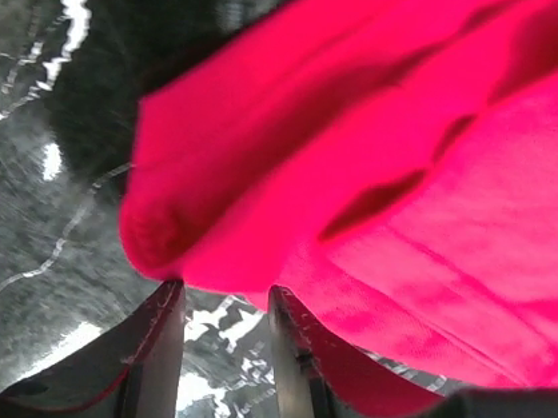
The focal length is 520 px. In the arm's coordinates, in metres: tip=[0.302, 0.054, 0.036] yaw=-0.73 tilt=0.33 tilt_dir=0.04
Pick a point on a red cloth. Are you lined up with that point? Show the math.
Red cloth: pixel (419, 151)
Going straight down, the gripper lands at: (220, 280)
Gap right in the image ≈ 0.055 m
Gap up in the image ≈ 0.037 m
Image right, in the arm's axes = (cos(yaw), sin(yaw)) = (cos(-0.73), sin(-0.73)) = (0.745, -0.667)
Image up, in the arm's axes = (-sin(yaw), cos(yaw)) = (0.667, 0.745)
Move = gap right × image right + gap up × image up = 0.055 × (0.745, -0.667) + 0.037 × (0.667, 0.745) = (0.066, -0.009) m
Goal = tip + move = (0.302, 0.054) + (0.066, -0.009) = (0.368, 0.045) m
Length of the move = √(0.066² + (-0.009)²) = 0.067 m
Lined up (within 0.02 m)? 0.067 ≥ 0.02, so no
